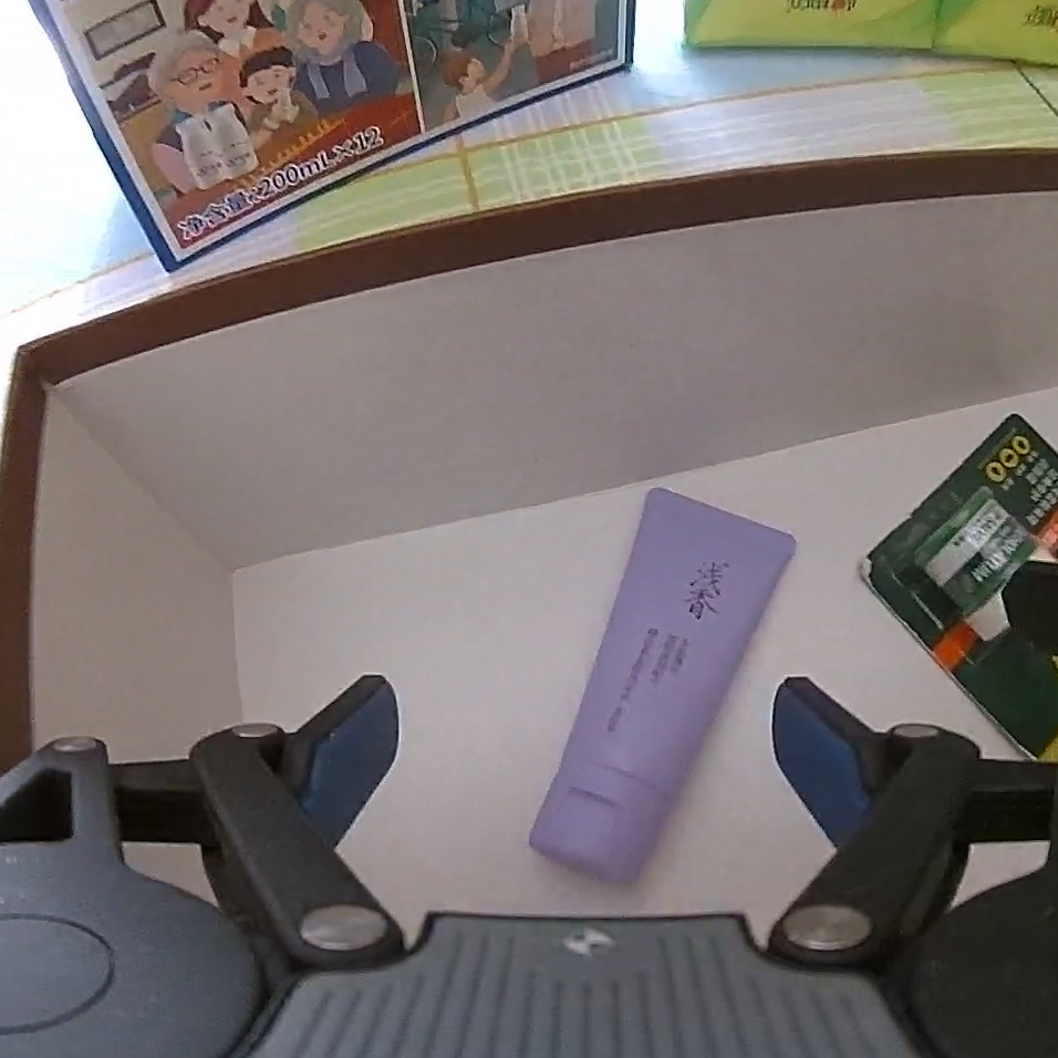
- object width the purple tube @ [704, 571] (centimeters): 3.4
